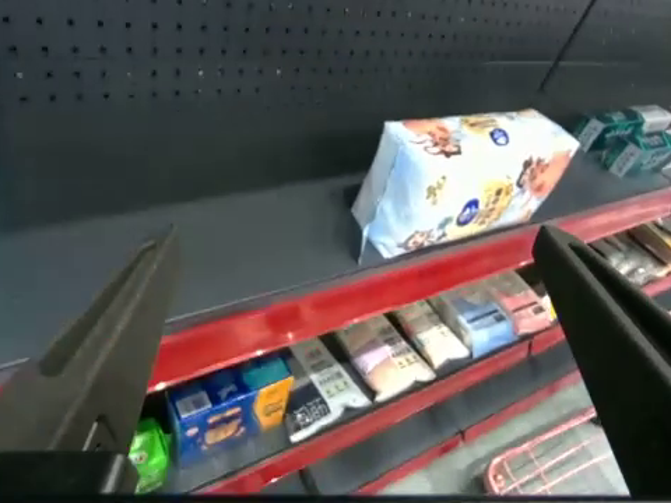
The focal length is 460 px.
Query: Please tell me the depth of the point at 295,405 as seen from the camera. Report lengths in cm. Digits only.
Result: 70.9
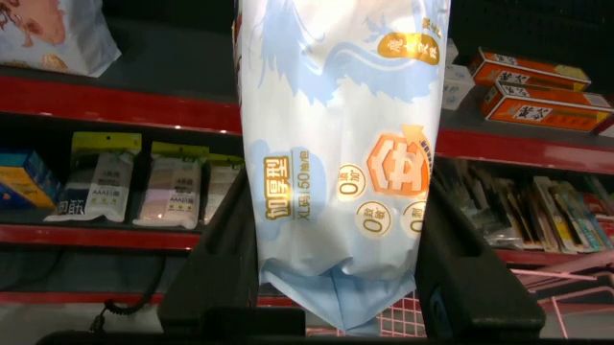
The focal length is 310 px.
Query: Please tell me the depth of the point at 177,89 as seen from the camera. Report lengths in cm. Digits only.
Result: 37.1
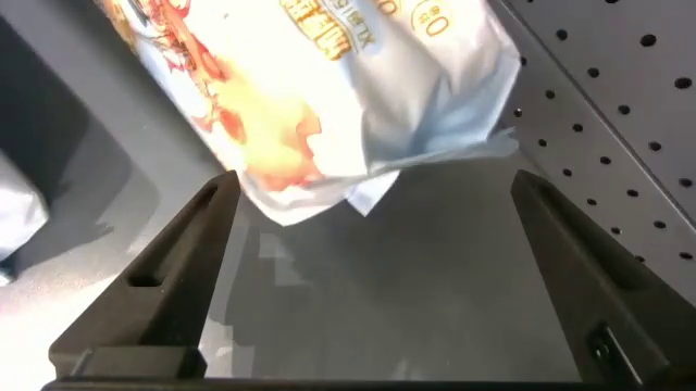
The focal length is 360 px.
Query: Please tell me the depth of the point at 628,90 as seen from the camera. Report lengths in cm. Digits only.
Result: 17.1
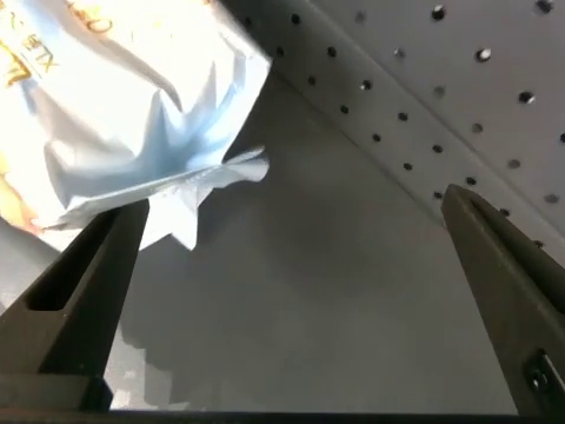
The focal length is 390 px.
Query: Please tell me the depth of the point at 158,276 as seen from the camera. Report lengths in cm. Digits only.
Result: 16.9
